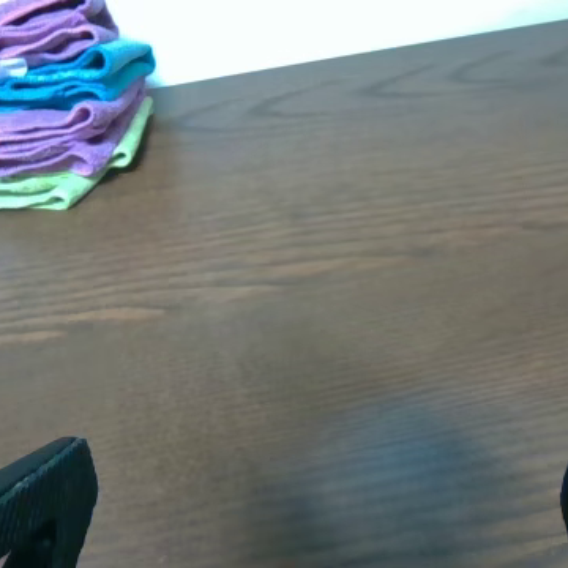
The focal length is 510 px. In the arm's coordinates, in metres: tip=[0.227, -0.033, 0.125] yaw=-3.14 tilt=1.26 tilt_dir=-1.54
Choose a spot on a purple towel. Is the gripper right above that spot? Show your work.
Purple towel: pixel (30, 141)
Spot straight below the gripper: below the image
Gap right in the image ~ -0.239 m
Gap up in the image ~ 0.318 m
Image right, in the arm's axes = (cos(yaw), sin(yaw)) = (cos(-3.14), sin(-3.14)) = (-1.000, -0.002)
Image up, in the arm's axes = (-sin(yaw), cos(yaw)) = (0.002, -1.000)
Move = gap right * image right + gap up * image up = -0.239 * (-1.000, -0.002) + 0.318 * (0.002, -1.000) = (0.240, -0.318) m
New position = tip + move = (0.227, -0.033) + (0.240, -0.318) = (0.467, -0.351) m
Length of the move = sqrt(0.240**2 + (-0.318)**2) = 0.398 m
Lined up (within 0.02 m)? 0.398 >= 0.02, so no
